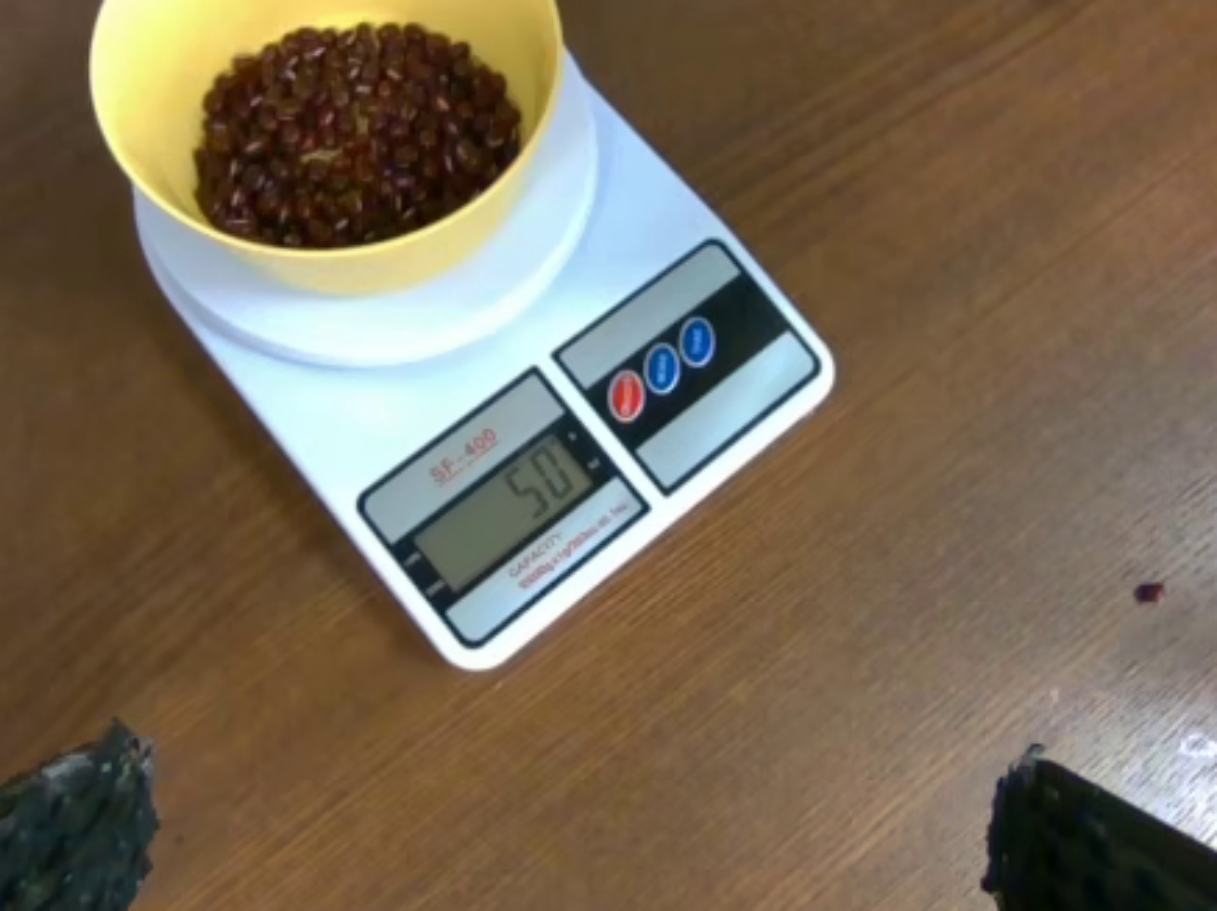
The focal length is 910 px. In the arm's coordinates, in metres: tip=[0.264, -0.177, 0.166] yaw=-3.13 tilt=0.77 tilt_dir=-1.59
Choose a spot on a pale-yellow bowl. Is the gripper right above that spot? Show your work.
Pale-yellow bowl: pixel (179, 23)
Going straight down, the gripper lands at: (566, 783)
Error right in the picture ≈ -0.110 m
Error up in the picture ≈ 0.199 m
Picture right, in the arm's axes = (cos(yaw), sin(yaw)) = (cos(-3.13), sin(-3.13)) = (-1.000, -0.012)
Picture up, in the arm's axes = (-sin(yaw), cos(yaw)) = (0.012, -1.000)
Move = error right × picture right + error up × picture up = -0.110 × (-1.000, -0.012) + 0.199 × (0.012, -1.000) = (0.112, -0.198) m
New position = tip + move = (0.264, -0.177) + (0.112, -0.198) = (0.376, -0.375) m
Distance to move = √(0.112² + (-0.198)²) = 0.227 m
Lined up (within 0.02 m)? 0.227 ≥ 0.02, so no
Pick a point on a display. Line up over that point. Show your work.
Display: pixel (519, 502)
Going straight down, the gripper lands at: (566, 783)
Error right in the picture ≈ -0.015 m
Error up in the picture ≈ 0.078 m
Picture right, in the arm's axes = (cos(yaw), sin(yaw)) = (cos(-3.13), sin(-3.13)) = (-1.000, -0.012)
Picture up, in the arm's axes = (-sin(yaw), cos(yaw)) = (0.012, -1.000)
Move = error right × picture right + error up × picture up = -0.015 × (-1.000, -0.012) + 0.078 × (0.012, -1.000) = (0.016, -0.078) m
New position = tip + move = (0.264, -0.177) + (0.016, -0.078) = (0.280, -0.255) m
Distance to move = √(0.016² + (-0.078)²) = 0.080 m
Already lined up (within 0.02 m)? 0.080 ≥ 0.02, so no
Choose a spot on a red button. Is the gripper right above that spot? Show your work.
Red button: pixel (625, 385)
Going straight down, the gripper lands at: (566, 783)
Error right in the picture ≈ 0.016 m
Error up in the picture ≈ 0.116 m
Picture right, in the arm's axes = (cos(yaw), sin(yaw)) = (cos(-3.13), sin(-3.13)) = (-1.000, -0.012)
Picture up, in the arm's axes = (-sin(yaw), cos(yaw)) = (0.012, -1.000)
Move = error right × picture right + error up × picture up = 0.016 × (-1.000, -0.012) + 0.116 × (0.012, -1.000) = (-0.015, -0.116) m
New position = tip + move = (0.264, -0.177) + (-0.015, -0.116) = (0.249, -0.293) m
Distance to move = √((-0.015)² + (-0.116)²) = 0.117 m
Lined up (within 0.02 m)? 0.117 ≥ 0.02, so no
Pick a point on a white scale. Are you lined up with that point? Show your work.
White scale: pixel (513, 408)
Going straight down, the gripper lands at: (566, 783)
Error right in the picture ≈ -0.017 m
Error up in the picture ≈ 0.107 m
Picture right, in the arm's axes = (cos(yaw), sin(yaw)) = (cos(-3.13), sin(-3.13)) = (-1.000, -0.012)
Picture up, in the arm's axes = (-sin(yaw), cos(yaw)) = (0.012, -1.000)
Move = error right × picture right + error up × picture up = -0.017 × (-1.000, -0.012) + 0.107 × (0.012, -1.000) = (0.018, -0.107) m
New position = tip + move = (0.264, -0.177) + (0.018, -0.107) = (0.282, -0.284) m
Distance to move = √(0.018² + (-0.107)²) = 0.109 m
Lined up (within 0.02 m)? 0.109 ≥ 0.02, so no
